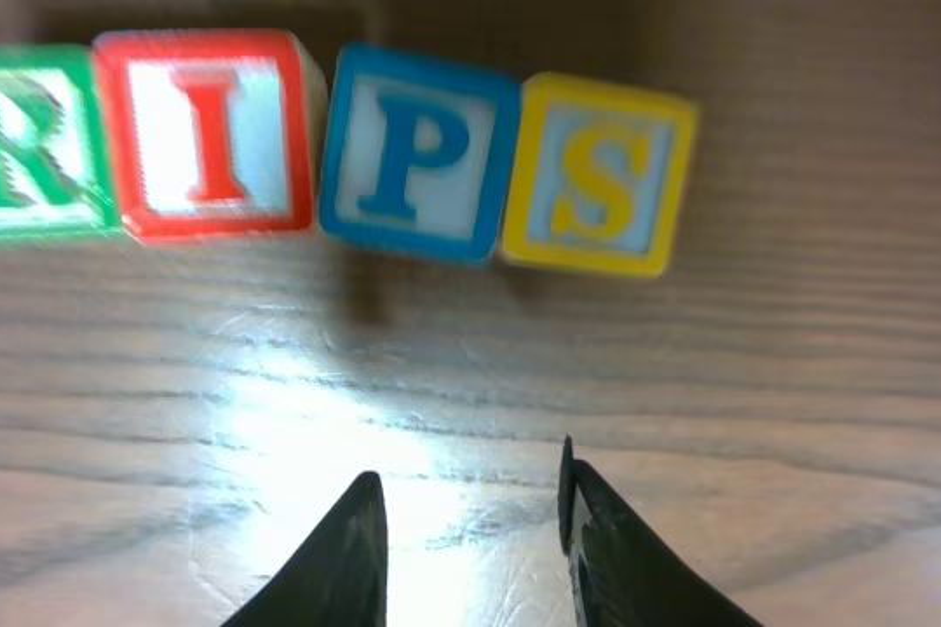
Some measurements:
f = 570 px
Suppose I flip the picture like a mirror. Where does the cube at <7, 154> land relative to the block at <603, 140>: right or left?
right

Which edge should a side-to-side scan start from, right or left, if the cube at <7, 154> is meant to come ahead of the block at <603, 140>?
left

